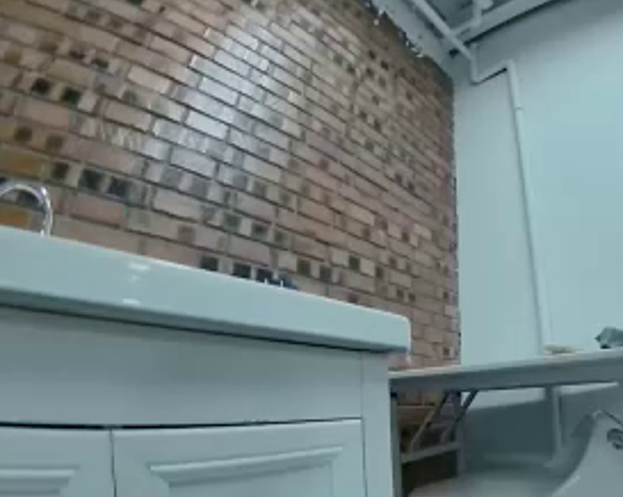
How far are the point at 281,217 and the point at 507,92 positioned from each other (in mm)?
1347

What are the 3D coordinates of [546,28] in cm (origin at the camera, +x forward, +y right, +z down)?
(150.9, 107.6, -128.5)

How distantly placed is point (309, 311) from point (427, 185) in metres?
1.271

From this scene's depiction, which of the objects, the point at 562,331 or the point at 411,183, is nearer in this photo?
the point at 562,331

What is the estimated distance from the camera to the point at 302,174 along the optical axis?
1147 mm

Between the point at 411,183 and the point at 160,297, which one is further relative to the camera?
the point at 411,183

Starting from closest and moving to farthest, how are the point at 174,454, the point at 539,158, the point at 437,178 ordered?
the point at 174,454
the point at 539,158
the point at 437,178

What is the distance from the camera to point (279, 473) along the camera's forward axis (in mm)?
354

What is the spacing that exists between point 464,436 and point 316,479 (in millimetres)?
993

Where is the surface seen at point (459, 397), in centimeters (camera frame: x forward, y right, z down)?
(107.5, 50.0, 53.0)

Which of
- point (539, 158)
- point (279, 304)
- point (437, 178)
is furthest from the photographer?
point (437, 178)

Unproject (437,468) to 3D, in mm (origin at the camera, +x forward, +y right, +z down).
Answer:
(970, 374, 750)

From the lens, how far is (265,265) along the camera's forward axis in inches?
38.65

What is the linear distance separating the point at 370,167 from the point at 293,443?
3.684 feet

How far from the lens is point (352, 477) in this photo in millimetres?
394

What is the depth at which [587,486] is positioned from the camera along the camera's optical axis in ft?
1.275

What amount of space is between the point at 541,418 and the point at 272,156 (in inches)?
47.30

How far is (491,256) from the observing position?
1.320 meters

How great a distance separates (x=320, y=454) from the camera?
0.383 metres

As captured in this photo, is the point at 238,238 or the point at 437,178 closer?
the point at 238,238

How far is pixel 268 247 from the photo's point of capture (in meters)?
1.004

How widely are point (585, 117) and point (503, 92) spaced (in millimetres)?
534

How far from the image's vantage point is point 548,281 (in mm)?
1051
